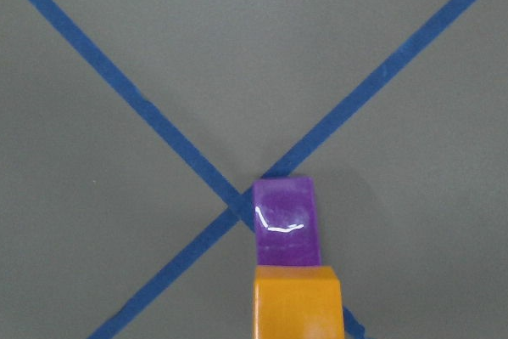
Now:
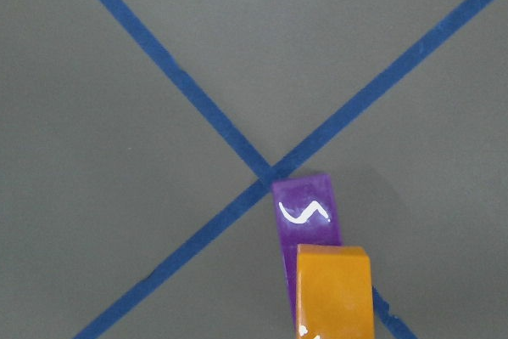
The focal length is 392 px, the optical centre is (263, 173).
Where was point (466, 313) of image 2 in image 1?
[448, 331]
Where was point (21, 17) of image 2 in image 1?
out of view
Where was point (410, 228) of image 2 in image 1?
[384, 238]
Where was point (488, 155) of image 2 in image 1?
[469, 153]
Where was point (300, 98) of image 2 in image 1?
[257, 92]
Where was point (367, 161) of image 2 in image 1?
[335, 164]
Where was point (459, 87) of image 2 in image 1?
[435, 77]
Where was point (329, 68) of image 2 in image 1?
[289, 56]
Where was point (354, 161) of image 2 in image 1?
[320, 164]
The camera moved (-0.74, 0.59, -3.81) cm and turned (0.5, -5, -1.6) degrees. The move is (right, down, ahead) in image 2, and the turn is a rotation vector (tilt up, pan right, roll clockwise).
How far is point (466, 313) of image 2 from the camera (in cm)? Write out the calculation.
Match in image 1: (448, 331)
Lens distortion: small
With the camera's turn undone = (448, 331) rotated by (-0.5, 5, 1.6) degrees = (488, 348)
Parallax in y = 348 − 313 = 35 px
Pixels from centre = 348 − 173 = 175 px
Depth = (focal length × move down − pixels from centre × move ahead) / parallax = (392 × 0.59 − 175 × (-3.81)) / 35 = (231.28 − (-666.75)) / 35 = 898.03 / 35 = 25.7 cm
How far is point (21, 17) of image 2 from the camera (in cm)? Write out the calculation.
Match in image 1: out of view, so can't triangulate
Depth ≈ 28.4 cm
